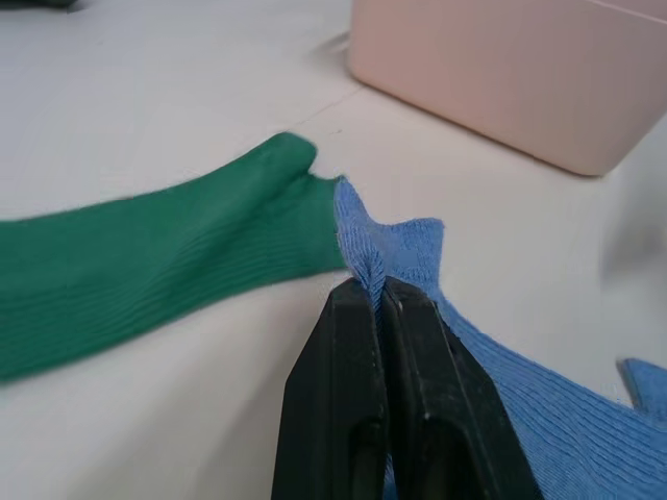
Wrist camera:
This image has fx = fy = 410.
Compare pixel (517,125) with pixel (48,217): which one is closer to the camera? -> Pixel (48,217)
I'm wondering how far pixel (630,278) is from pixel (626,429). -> 11.0 centimetres
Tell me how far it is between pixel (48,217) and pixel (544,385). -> 21.2 centimetres
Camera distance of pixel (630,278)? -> 21.5 centimetres
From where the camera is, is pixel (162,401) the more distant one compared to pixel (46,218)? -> No
